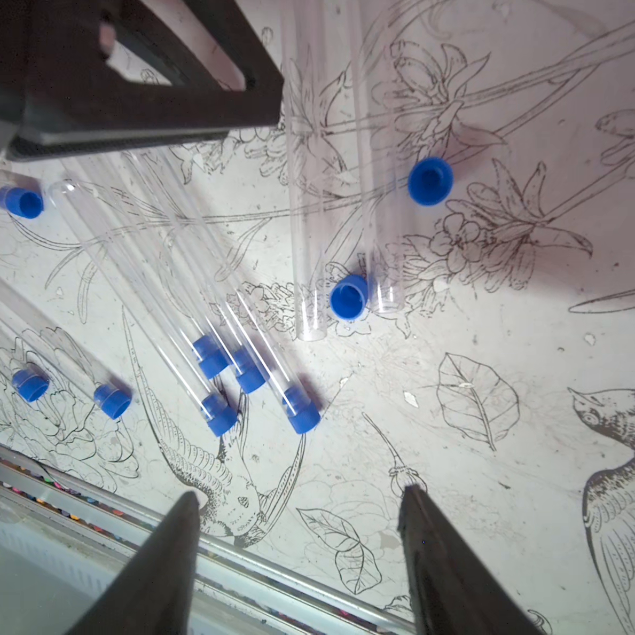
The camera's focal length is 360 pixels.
> Which direction and how far sideways to align the fingertips with the test tubes near 141,305? Answer in mm. Leave out the unit. Positive means left.
+97
> Does the TCP fall short of the test tubes near 141,305 after 60 mm along its heading? Reply YES or NO.
YES
